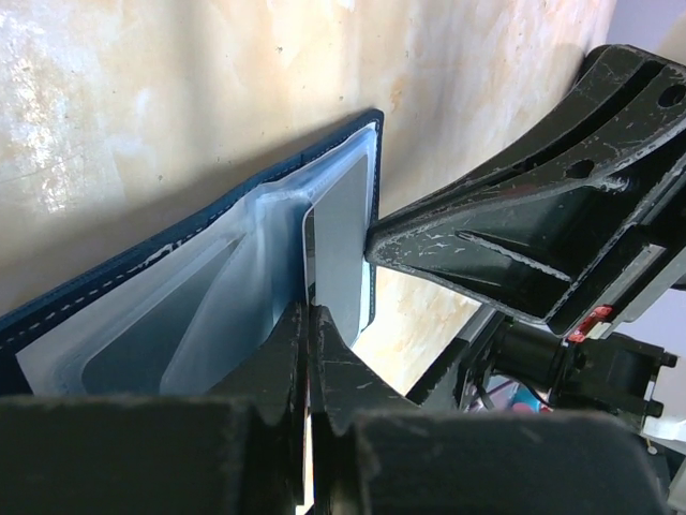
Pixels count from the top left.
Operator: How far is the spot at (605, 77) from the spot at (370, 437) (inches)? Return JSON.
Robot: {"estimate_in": 7.6}
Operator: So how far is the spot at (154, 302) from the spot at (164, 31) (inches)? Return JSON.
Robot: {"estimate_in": 2.5}
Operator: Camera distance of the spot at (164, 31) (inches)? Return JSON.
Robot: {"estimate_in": 3.9}
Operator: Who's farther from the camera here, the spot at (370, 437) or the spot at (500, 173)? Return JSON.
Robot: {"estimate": "spot at (500, 173)"}
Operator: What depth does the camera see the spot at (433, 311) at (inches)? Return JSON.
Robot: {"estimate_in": 12.9}
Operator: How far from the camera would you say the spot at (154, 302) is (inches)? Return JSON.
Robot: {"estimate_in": 4.4}
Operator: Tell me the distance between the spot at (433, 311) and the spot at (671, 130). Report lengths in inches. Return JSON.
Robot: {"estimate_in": 7.8}
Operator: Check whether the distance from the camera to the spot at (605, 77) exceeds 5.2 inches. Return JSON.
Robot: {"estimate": true}
